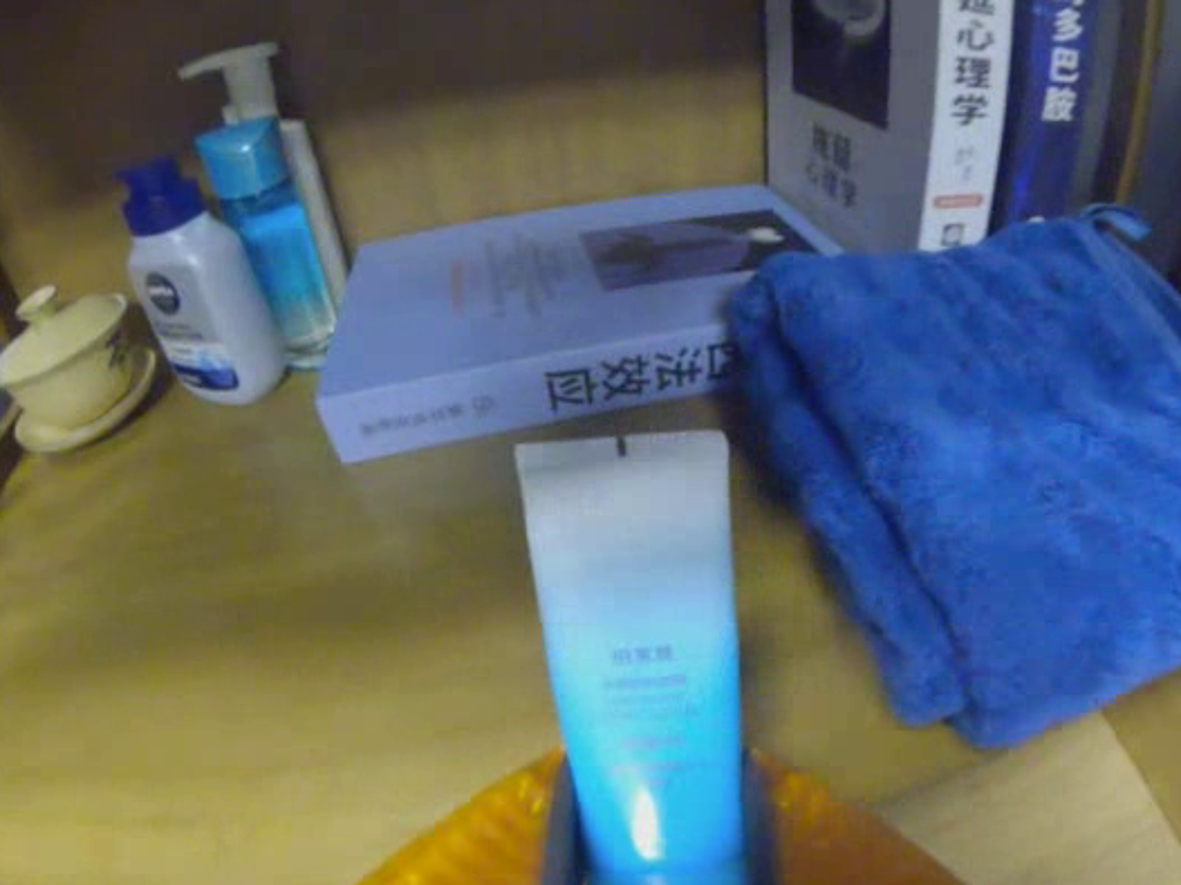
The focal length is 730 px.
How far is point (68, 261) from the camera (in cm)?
28.4
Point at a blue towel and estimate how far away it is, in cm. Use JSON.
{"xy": [1072, 509], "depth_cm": 16.0}
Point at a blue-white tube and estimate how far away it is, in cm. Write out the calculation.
Position in the image: (624, 498)
Endpoints: (556, 703), (737, 689)
Span in pixels = √((737 − 556)² + (703 − 689)²) = 182 px
True span ≈ 3.3 cm
Depth = focal length × true span ÷ span in pixels = 730 × 3.3 ÷ 182 = 13.2 cm
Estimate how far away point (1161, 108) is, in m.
0.19
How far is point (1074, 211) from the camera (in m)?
0.24
